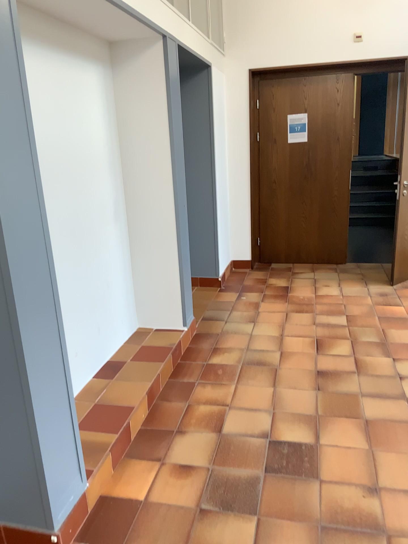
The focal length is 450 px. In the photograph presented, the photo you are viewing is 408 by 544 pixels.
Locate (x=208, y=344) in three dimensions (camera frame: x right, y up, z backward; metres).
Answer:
(0.04, -0.60, -3.47)

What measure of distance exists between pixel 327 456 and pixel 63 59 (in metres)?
2.47

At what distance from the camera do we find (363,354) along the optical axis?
10.4 feet

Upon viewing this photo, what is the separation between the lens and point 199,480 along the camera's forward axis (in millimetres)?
2062

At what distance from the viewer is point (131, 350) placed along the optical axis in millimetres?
3188

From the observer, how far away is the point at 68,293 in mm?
2465

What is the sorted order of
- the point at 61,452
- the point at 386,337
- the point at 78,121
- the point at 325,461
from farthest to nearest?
the point at 386,337 > the point at 78,121 > the point at 325,461 > the point at 61,452

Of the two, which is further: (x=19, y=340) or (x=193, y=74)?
(x=193, y=74)

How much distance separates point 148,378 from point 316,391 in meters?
1.02

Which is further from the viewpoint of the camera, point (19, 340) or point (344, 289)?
point (344, 289)

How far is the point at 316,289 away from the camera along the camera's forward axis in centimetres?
460

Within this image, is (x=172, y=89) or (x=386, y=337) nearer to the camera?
(x=172, y=89)

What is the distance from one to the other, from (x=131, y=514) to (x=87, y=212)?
65.4 inches

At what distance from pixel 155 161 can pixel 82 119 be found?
0.63 metres

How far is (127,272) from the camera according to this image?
338 centimetres

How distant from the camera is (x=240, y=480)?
2.05 m

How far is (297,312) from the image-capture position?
4008 mm

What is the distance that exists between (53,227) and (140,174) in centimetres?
101

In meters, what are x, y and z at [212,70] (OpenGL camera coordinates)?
(0.09, 1.88, -4.33)

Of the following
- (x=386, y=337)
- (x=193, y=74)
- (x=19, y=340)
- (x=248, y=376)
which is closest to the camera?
(x=19, y=340)

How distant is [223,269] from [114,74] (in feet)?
8.03

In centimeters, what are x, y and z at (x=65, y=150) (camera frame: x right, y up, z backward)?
(-75, 63, -247)

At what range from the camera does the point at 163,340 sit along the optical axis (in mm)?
3391
